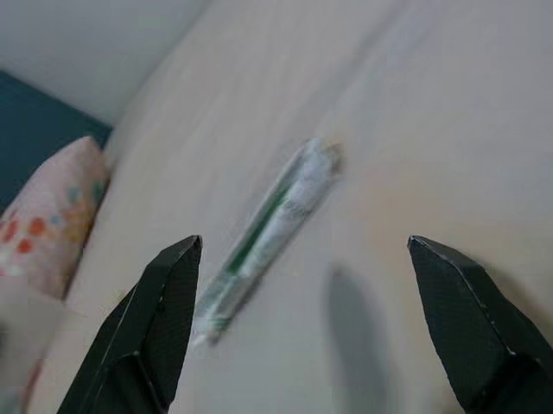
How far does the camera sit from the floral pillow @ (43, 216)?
The depth is 730 mm.
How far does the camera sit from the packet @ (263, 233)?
The depth is 199 mm.
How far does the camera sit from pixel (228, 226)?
The depth is 259 mm.
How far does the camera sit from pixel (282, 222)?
The depth is 196 mm.
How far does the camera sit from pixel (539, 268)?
The depth is 94 mm.
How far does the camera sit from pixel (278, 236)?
The depth is 195 mm.
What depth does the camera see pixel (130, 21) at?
Somewhere near 889 mm.
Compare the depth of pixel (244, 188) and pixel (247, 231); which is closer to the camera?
Pixel (247, 231) is closer.
